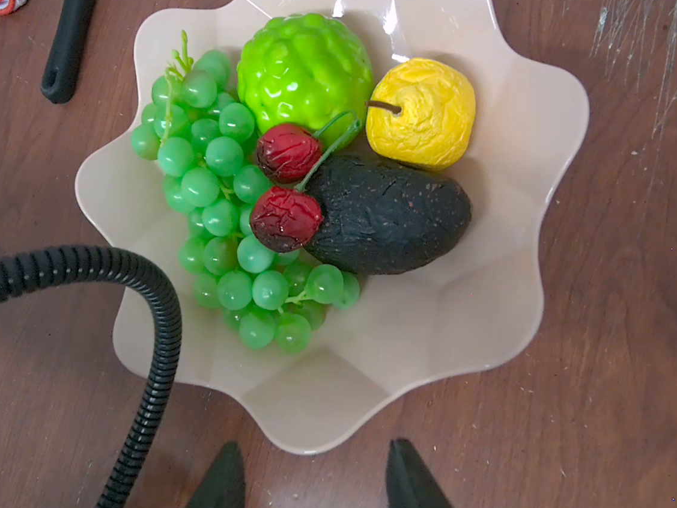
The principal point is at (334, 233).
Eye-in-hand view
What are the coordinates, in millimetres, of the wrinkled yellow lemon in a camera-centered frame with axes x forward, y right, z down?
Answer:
[188, 48, -41]
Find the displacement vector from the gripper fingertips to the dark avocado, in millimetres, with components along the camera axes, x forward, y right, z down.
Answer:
[90, 37, -59]
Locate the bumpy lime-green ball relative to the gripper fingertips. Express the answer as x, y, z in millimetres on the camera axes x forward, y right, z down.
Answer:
[99, -5, -125]
